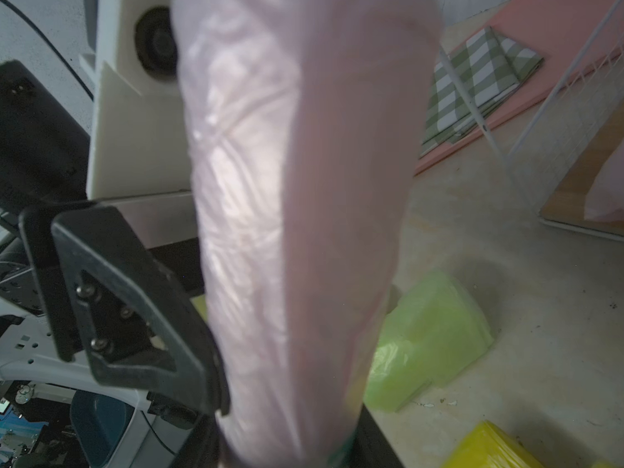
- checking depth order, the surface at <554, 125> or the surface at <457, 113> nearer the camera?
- The surface at <554, 125>.
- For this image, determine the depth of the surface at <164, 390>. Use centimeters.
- 7.9 cm.
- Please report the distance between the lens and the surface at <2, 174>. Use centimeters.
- 12.9 cm.
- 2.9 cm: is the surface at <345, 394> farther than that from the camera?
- Yes.
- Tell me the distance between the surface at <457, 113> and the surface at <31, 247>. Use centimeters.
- 45.0 cm.
